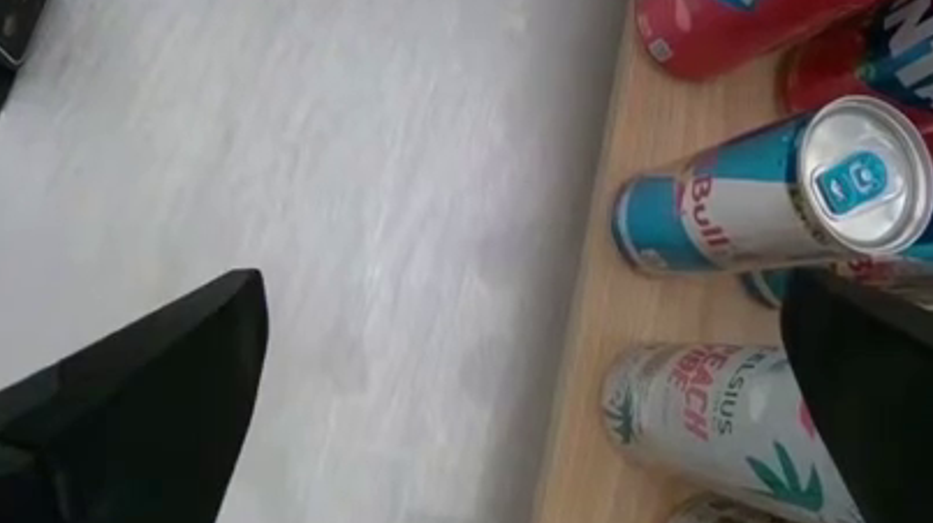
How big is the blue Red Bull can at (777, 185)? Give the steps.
Real span ≈ 13.0 cm
Endpoints: (616, 205), (931, 168)
Apparent span = √((931 - 616)² + (205 - 168)²) = 317 px
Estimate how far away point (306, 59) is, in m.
0.374
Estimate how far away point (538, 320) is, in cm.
38.2
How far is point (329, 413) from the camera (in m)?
0.348
